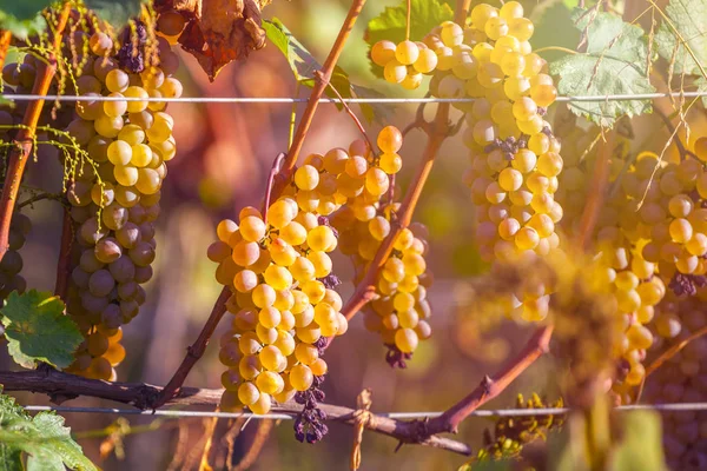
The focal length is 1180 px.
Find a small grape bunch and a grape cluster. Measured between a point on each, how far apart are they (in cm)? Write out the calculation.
Small grape bunch: at (404, 61), depth ≈ 67.0 cm
Grape cluster: at (114, 197), depth ≈ 66.8 cm
Difference across the image ≈ 18.2 cm
Depth difference = 67.0 - 66.8 = 0.2 cm
Total distance = √(difference across the image² + depth difference²) = √(18.2² + 0.2²) = 18.2 cm
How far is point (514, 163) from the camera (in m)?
0.685
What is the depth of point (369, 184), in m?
0.673
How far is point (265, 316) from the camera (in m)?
0.639
